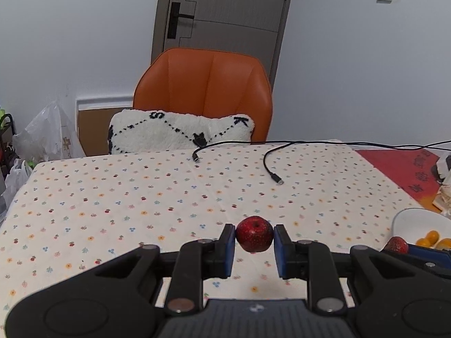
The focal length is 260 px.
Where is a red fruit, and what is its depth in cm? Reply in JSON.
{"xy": [254, 237], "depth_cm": 15.2}
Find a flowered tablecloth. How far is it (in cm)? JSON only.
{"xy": [121, 202], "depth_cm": 31.8}
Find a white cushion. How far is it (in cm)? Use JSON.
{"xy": [180, 130], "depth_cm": 76.8}
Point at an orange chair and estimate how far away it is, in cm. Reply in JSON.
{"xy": [204, 85], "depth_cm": 86.2}
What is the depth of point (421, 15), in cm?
74.6
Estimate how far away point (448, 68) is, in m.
0.707
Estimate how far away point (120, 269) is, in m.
0.079
